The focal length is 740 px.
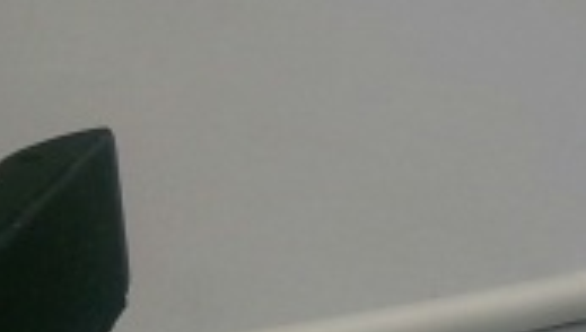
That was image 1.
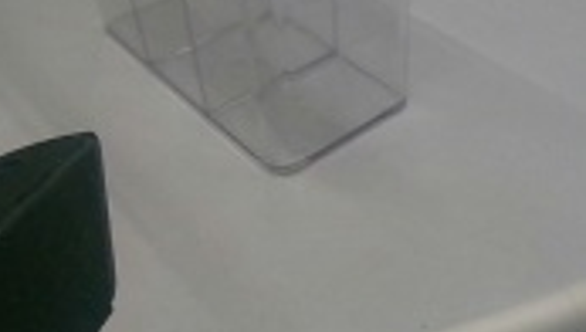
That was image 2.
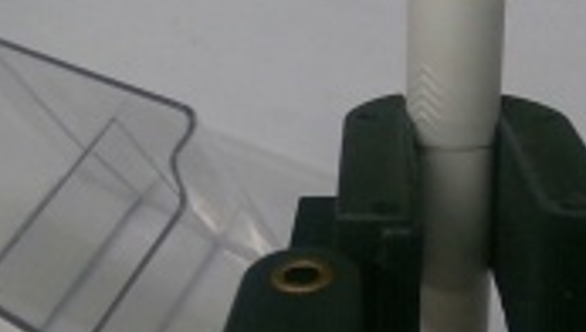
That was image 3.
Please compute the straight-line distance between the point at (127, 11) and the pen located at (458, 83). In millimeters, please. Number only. 310
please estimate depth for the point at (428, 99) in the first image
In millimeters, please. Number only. 267
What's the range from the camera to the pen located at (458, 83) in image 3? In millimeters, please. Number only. 89
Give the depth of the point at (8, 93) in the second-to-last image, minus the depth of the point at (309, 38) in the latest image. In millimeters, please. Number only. -43
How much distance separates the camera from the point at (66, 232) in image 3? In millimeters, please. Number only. 308
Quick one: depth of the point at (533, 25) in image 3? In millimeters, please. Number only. 299
